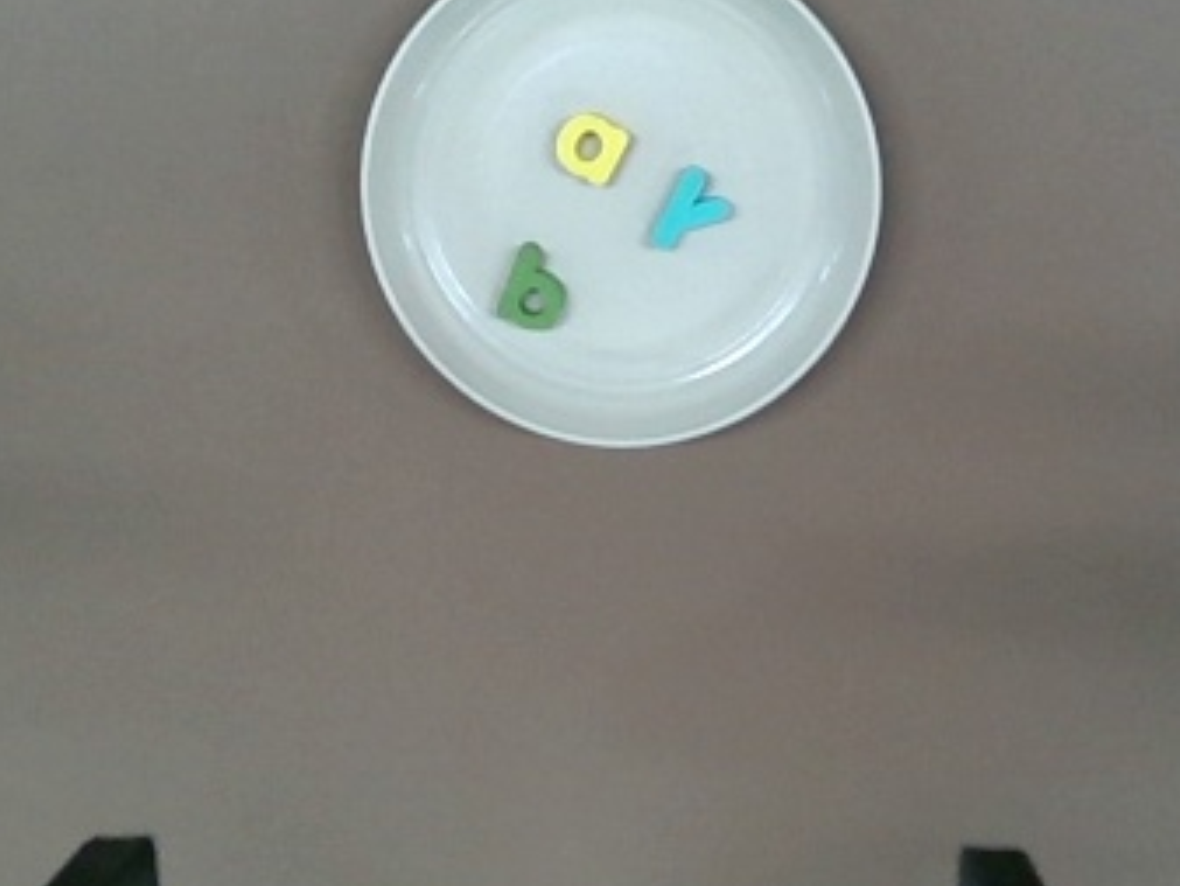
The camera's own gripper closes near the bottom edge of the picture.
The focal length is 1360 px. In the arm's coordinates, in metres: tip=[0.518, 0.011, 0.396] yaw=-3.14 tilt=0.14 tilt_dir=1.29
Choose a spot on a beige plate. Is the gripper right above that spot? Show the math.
Beige plate: pixel (761, 103)
Spot straight below the gripper: (660, 290)
Offset right in the picture ≈ 0.040 m
Offset up in the picture ≈ 0.075 m
Picture right, in the arm's axes = (cos(yaw), sin(yaw)) = (cos(-3.14), sin(-3.14)) = (-1.000, -0.002)
Picture up, in the arm's axes = (-sin(yaw), cos(yaw)) = (0.002, -1.000)
Move = offset right × picture right + offset up × picture up = 0.040 × (-1.000, -0.002) + 0.075 × (0.002, -1.000) = (-0.040, -0.075) m
Goal = tip + move = (0.518, 0.011) + (-0.040, -0.075) = (0.478, -0.064) m
Distance to move = √((-0.040)² + (-0.075)²) = 0.085 m
Lined up (within 0.02 m)? 0.085 ≥ 0.02, so no
